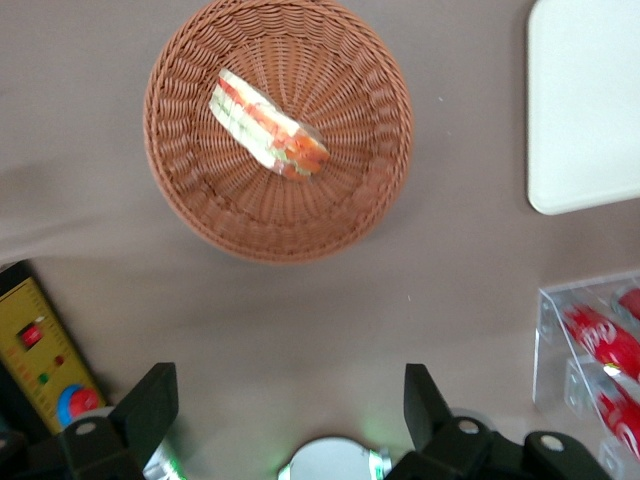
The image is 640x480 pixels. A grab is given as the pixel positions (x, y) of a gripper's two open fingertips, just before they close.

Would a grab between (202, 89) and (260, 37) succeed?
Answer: No

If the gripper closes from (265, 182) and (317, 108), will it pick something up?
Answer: Yes

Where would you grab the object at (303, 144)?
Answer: [[262, 172], [297, 105]]

